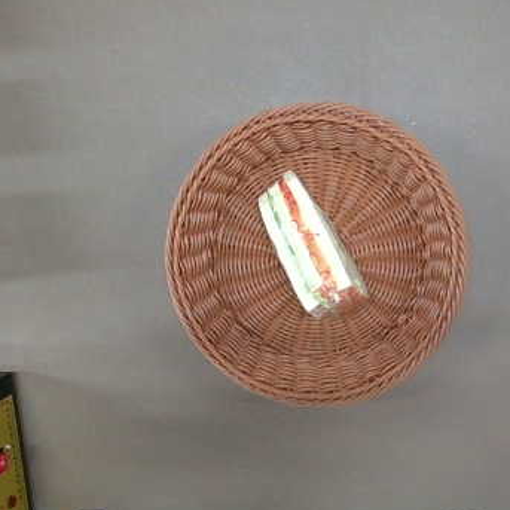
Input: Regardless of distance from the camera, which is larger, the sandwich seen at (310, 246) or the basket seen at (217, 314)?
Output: the basket
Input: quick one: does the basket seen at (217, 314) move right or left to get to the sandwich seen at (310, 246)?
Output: right
